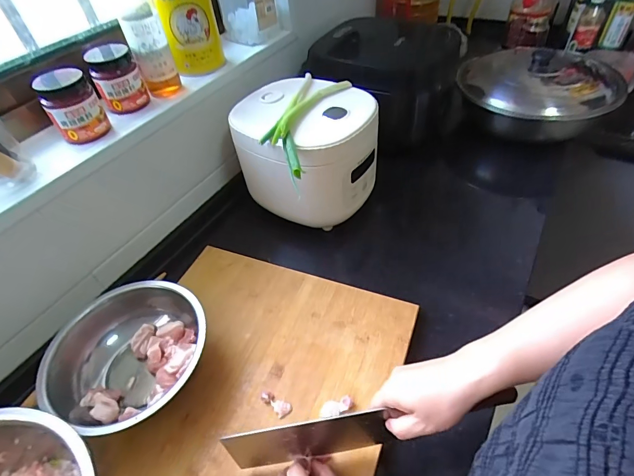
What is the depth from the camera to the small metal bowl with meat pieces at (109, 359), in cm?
50.5
